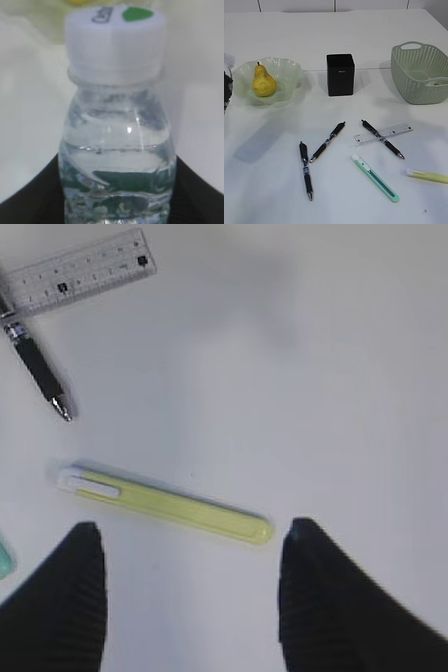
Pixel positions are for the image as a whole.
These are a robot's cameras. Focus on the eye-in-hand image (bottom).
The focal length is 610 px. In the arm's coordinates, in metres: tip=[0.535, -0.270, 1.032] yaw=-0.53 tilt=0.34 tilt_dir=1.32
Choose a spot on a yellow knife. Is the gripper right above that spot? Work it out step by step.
Yellow knife: pixel (165, 504)
Spot straight below the gripper: (221, 413)
Offset right in the picture ≈ -0.032 m
Offset up in the picture ≈ -0.051 m
Picture right, in the arm's axes = (cos(yaw), sin(yaw)) = (cos(-0.53), sin(-0.53)) = (0.863, -0.506)
Picture up, in the arm's axes = (-sin(yaw), cos(yaw)) = (0.506, 0.863)
Move = offset right × picture right + offset up × picture up = -0.032 × (0.863, -0.506) + (-0.051) × (0.506, 0.863) = (-0.053, -0.028) m
New position = tip + move = (0.535, -0.270) + (-0.053, -0.028) = (0.482, -0.298) m
Length of the move = √((-0.053)² + (-0.028)²) = 0.060 m
Lined up (within 0.02 m)? 0.060 ≥ 0.02, so no
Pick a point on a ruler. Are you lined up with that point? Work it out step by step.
Ruler: pixel (25, 291)
Spot straight below the gripper: (221, 413)
Offset right in the picture ≈ -0.117 m
Offset up in the picture ≈ 0.073 m
Picture right, in the arm's axes = (cos(yaw), sin(yaw)) = (cos(-0.53), sin(-0.53)) = (0.863, -0.506)
Picture up, in the arm's axes = (-sin(yaw), cos(yaw)) = (0.506, 0.863)
Move = offset right × picture right + offset up × picture up = -0.117 × (0.863, -0.506) + 0.073 × (0.506, 0.863) = (-0.064, 0.122) m
New position = tip + move = (0.535, -0.270) + (-0.064, 0.122) = (0.471, -0.148) m
Length of the move = √((-0.064)² + 0.122²) = 0.138 m
Lined up (within 0.02 m)? 0.138 ≥ 0.02, so no
